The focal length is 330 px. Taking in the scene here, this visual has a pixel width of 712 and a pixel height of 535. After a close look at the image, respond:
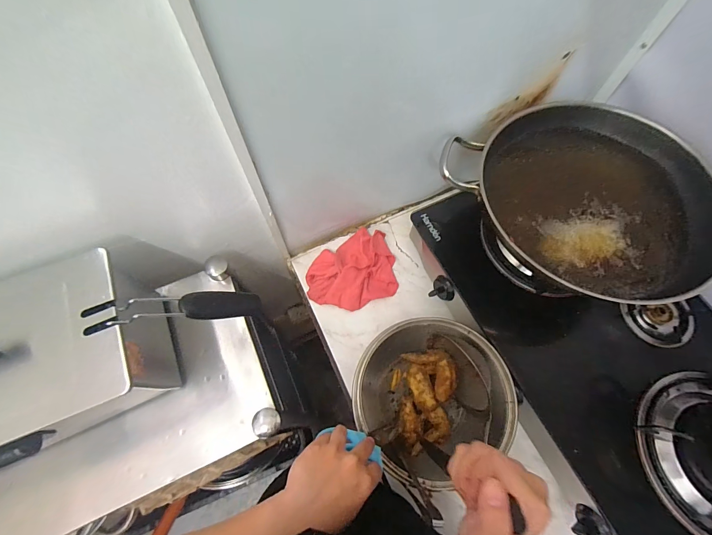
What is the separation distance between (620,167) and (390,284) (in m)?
0.42

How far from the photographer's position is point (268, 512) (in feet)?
0.94

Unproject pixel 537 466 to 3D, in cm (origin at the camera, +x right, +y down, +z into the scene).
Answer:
(29.3, 32.1, 53.1)

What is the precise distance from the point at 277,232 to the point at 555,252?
1.458 ft

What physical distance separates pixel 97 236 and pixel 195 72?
279 mm

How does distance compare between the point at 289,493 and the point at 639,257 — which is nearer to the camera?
the point at 289,493

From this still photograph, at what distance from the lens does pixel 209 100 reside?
335mm

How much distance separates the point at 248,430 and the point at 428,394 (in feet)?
0.89

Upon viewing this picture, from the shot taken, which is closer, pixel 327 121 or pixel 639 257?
pixel 639 257

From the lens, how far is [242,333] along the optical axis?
19.96 inches

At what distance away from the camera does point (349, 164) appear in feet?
2.12

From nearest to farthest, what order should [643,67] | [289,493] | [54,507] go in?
[289,493], [54,507], [643,67]

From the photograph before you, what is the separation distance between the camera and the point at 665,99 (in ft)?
1.86

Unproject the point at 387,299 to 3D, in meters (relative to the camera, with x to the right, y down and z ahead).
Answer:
(0.063, 0.064, 0.651)

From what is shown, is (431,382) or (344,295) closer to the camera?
(431,382)

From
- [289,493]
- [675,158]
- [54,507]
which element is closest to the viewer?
[289,493]

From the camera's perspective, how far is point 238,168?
1.405 ft

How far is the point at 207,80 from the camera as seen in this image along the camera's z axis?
0.32 m

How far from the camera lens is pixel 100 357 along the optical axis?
1.475 feet

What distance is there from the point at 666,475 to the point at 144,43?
2.629ft

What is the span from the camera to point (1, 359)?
13.69 inches

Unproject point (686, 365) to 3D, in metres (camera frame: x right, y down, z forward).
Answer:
(0.561, 0.167, 0.561)

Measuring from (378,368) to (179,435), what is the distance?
12.27 inches
